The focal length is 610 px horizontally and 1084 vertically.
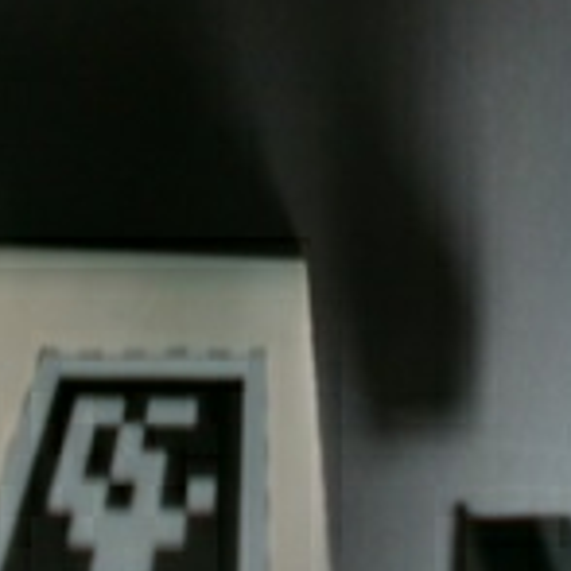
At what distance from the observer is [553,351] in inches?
3.55

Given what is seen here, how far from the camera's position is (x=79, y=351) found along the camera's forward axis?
2.81 inches

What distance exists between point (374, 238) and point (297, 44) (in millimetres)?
19

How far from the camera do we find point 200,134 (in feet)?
0.261

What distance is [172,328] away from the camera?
74 mm

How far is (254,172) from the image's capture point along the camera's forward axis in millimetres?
81

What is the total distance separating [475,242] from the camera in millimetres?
85

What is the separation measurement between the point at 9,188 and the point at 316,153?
41mm

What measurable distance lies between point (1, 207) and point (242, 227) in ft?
0.105

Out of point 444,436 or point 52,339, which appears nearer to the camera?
point 52,339

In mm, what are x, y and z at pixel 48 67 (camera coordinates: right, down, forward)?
(-30, -15, 77)

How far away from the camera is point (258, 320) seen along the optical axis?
0.249 feet

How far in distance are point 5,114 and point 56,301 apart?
0.050 feet

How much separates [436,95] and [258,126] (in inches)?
0.92

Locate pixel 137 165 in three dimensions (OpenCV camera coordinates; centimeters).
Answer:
(-1.9, -0.9, 8.1)

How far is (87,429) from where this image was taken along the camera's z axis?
6.4 centimetres

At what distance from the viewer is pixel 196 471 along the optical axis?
6.2 centimetres

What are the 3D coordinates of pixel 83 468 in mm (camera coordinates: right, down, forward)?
(-20, 10, 61)

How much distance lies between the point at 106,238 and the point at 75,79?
1.3cm
